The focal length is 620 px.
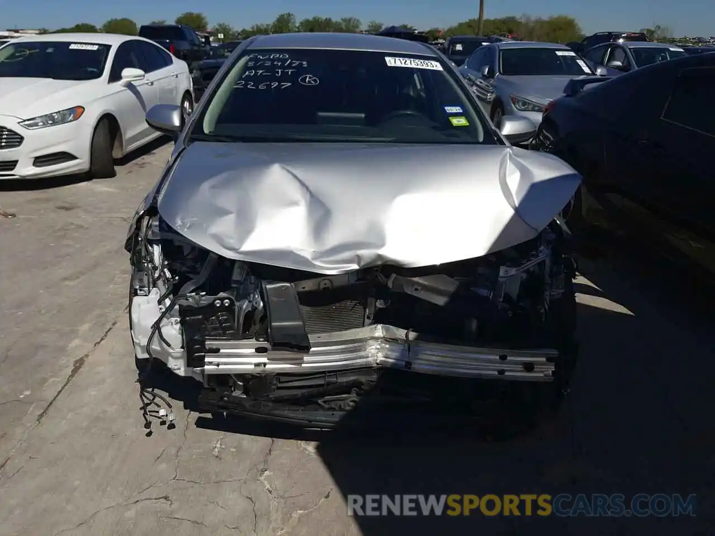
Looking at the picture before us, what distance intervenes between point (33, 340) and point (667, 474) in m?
3.44

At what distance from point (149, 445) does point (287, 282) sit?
106 centimetres

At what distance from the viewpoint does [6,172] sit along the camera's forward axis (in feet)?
20.6

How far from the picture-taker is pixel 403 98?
12.0 ft

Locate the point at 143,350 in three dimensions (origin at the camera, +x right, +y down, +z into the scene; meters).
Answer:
(-0.85, 0.33, 2.46)

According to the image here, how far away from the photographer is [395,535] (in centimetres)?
241

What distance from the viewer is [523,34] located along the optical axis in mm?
46906

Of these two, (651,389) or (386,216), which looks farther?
(651,389)

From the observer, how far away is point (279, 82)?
363cm

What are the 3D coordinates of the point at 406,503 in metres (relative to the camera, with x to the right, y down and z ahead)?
(0.20, 0.97, 2.56)

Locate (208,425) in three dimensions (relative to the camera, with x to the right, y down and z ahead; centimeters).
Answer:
(-71, 75, 293)

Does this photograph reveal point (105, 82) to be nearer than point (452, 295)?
No

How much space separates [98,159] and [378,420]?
18.4 feet

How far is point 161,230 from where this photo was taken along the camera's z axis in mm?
2650

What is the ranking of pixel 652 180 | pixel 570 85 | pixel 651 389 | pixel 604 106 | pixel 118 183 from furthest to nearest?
pixel 118 183 → pixel 570 85 → pixel 604 106 → pixel 652 180 → pixel 651 389

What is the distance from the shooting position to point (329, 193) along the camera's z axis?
8.31 ft

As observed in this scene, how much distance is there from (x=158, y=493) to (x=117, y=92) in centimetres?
586

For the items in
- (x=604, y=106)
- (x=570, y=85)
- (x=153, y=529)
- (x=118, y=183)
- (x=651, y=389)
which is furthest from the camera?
(x=118, y=183)

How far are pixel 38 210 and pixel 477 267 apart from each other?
4.89 m

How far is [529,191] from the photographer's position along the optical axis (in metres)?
2.69

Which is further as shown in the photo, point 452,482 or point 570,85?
point 570,85

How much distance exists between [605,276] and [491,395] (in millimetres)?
2630

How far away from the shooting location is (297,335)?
232cm
